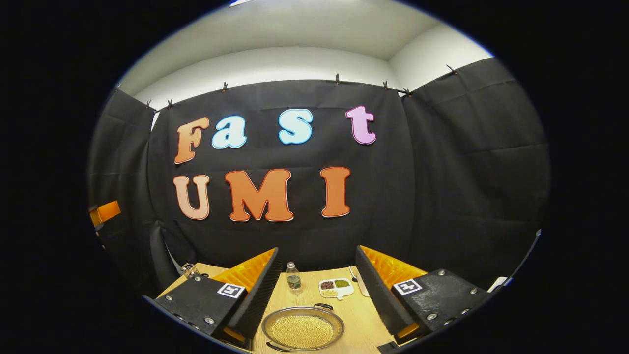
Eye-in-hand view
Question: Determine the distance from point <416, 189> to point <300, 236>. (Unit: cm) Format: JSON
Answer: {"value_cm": 81.4}

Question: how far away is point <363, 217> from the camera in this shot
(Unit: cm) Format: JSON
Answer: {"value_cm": 84.2}

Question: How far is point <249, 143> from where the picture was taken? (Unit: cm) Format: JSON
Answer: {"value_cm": 79.9}

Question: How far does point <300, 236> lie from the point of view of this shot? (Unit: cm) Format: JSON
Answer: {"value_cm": 79.8}

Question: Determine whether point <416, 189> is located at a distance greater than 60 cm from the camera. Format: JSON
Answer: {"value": true}

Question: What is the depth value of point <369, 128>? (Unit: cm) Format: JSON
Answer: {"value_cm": 90.5}

